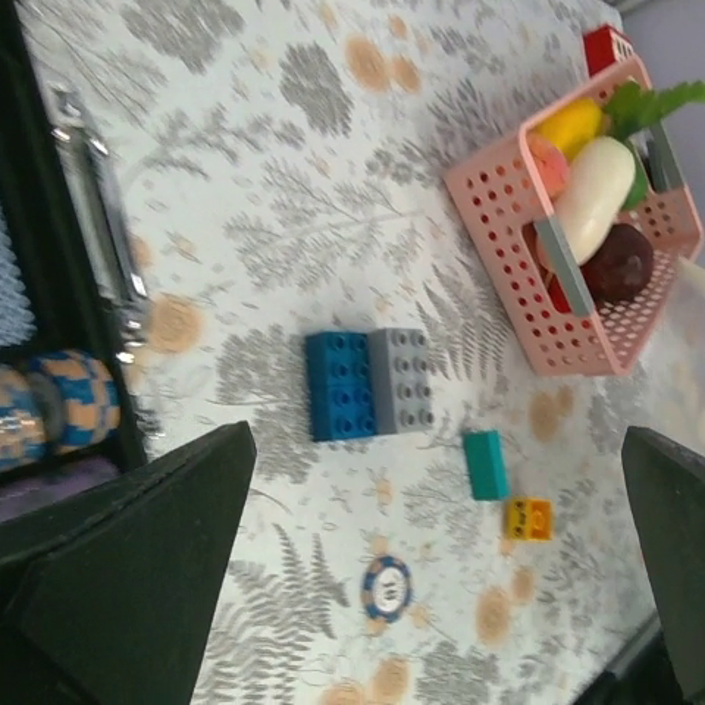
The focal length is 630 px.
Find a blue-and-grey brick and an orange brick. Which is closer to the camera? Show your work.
Blue-and-grey brick: at (369, 385), depth ≈ 38.1 cm
Orange brick: at (529, 516), depth ≈ 48.3 cm
Compare the depths: 38.1 < 48.3
Answer: blue-and-grey brick
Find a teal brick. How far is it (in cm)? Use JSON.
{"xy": [488, 463], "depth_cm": 45.8}
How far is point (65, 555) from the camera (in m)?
0.076
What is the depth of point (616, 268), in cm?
57.6
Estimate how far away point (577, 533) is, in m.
0.568
